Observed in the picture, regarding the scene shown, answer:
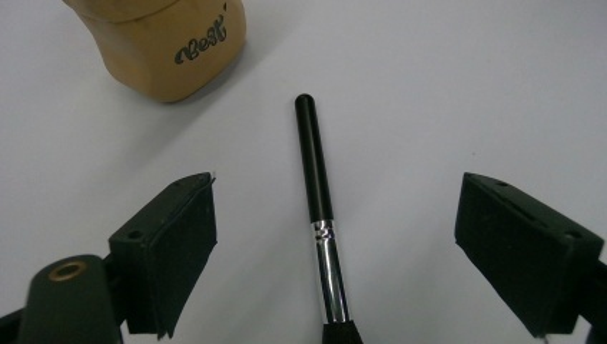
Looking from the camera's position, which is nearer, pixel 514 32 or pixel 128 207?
pixel 128 207

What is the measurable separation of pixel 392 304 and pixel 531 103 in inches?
5.57

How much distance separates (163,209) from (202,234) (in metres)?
0.016

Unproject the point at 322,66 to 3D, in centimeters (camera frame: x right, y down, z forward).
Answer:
(1.2, -6.6, 19.3)

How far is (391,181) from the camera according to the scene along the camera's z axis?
0.547ft

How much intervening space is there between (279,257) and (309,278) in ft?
0.059

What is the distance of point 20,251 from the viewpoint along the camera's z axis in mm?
159

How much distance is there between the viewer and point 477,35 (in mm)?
198

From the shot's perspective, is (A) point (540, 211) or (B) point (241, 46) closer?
(A) point (540, 211)

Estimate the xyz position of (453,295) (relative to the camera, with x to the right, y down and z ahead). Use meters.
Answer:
(0.071, 0.059, 0.146)

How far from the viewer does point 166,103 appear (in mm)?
187

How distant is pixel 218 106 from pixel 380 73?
0.328 ft

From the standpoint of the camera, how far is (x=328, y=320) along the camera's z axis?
13.6 cm

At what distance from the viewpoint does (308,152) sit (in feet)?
0.536

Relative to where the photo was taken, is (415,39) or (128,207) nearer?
(128,207)

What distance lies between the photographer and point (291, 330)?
0.470 ft

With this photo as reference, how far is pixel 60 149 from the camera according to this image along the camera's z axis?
0.585 ft

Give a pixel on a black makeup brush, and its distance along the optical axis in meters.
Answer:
(315,172), 0.159 meters
